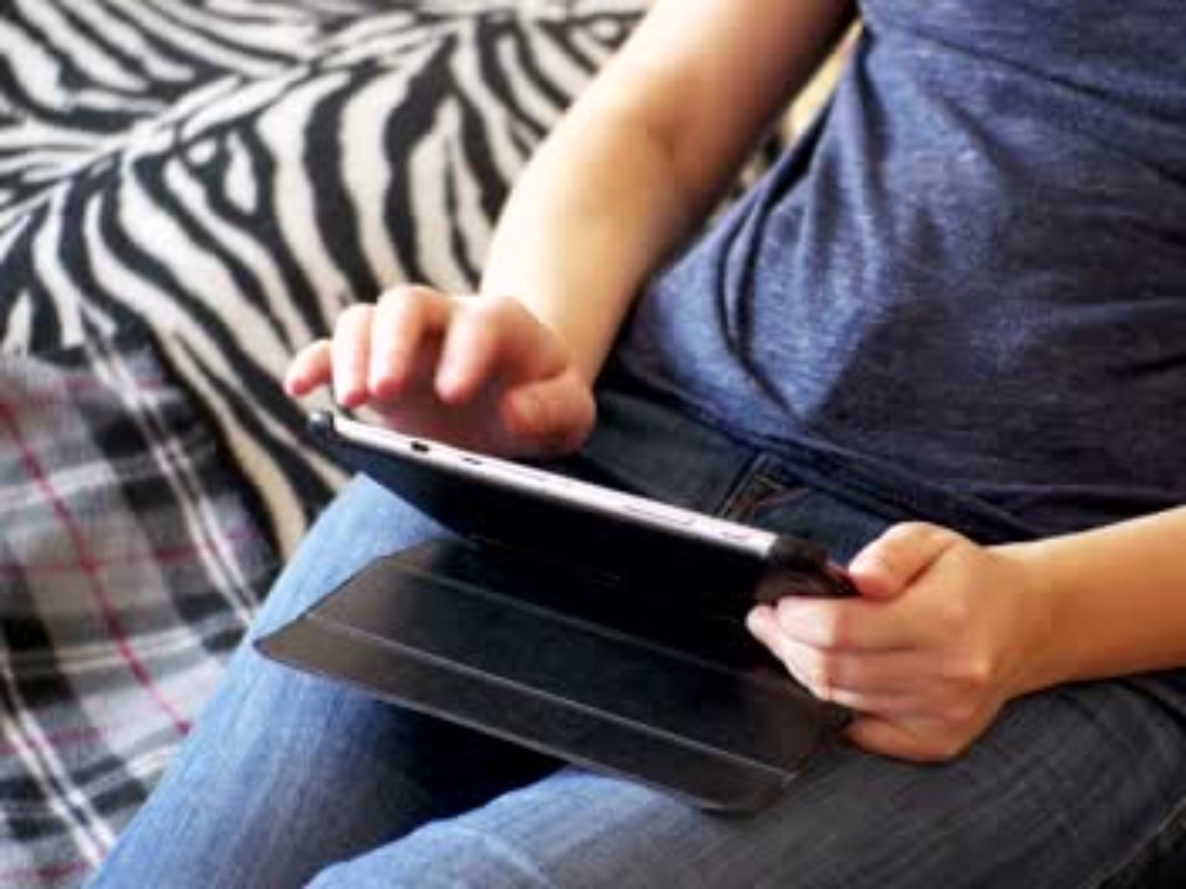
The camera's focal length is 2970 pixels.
- the tablet at column 574, row 624 depth from viewpoint: 3.6 ft.
- the spot at pixel column 1130, row 18 depth from viewpoint: 4.0 ft.
- the spot at pixel column 375, row 95 depth from viewpoint: 5.3 ft.
- the spot at pixel column 668, row 149 depth from viewpoint: 4.4 ft.
- the spot at pixel column 473, row 324 depth from viewpoint: 3.7 ft.
- straight-line distance the spot at pixel column 375, row 95 to the tablet at column 574, row 624: 1.9 ft.
- measured distance the spot at pixel column 473, row 324 to the spot at pixel column 1130, row 18: 1.0 ft.
